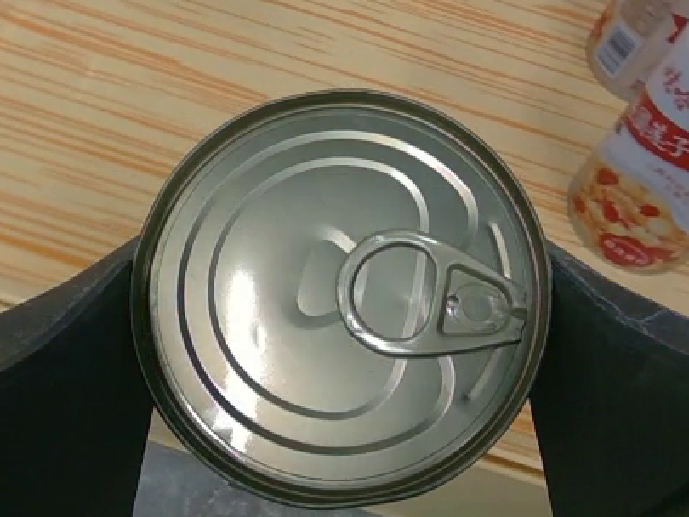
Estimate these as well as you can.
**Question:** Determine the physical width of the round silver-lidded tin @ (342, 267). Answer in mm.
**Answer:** ~73 millimetres

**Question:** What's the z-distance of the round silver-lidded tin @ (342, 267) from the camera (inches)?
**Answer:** ~4.5 inches

